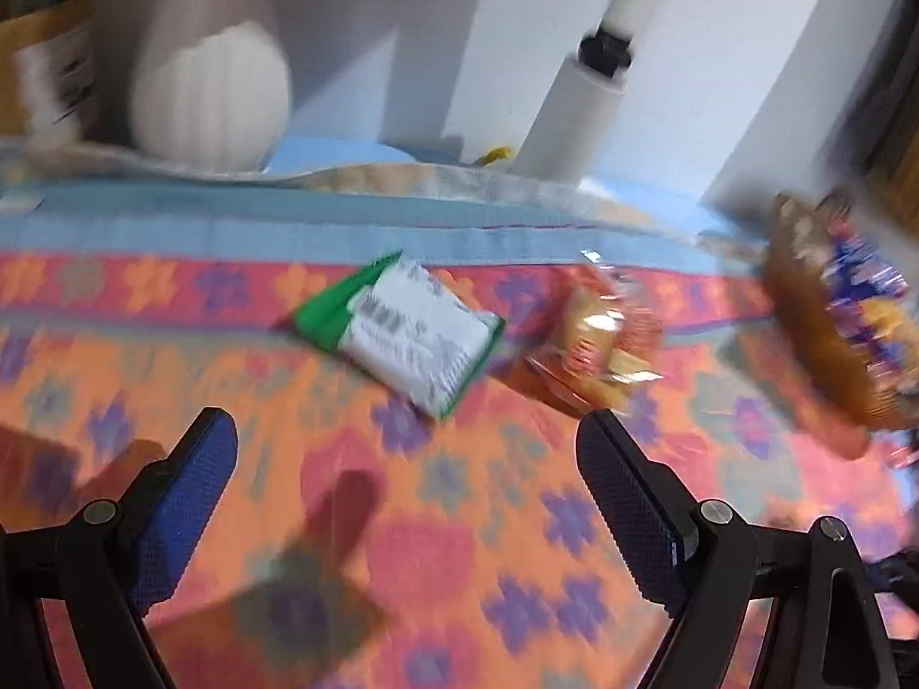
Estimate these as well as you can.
Operator: What's the actual width across the green-and-white packet @ column 405, row 332?
Robot: About 3.0 inches, judging by the image.
Operator: Using depth, how far is the pen holder @ column 28, row 72 from the white lamp post @ column 594, row 87?
Robot: ~12.9 inches
Operator: I want to know how far the white vase @ column 209, row 94 is from the camera.
Robot: About 7.9 inches from the camera.
Operator: Give me the depth of the pen holder @ column 28, row 72.
Robot: 6.7 inches from the camera.
Operator: The orange snack pack @ column 594, row 351 and the white lamp post @ column 594, row 87: which one is nearer to the camera?
Robot: Should be the orange snack pack.
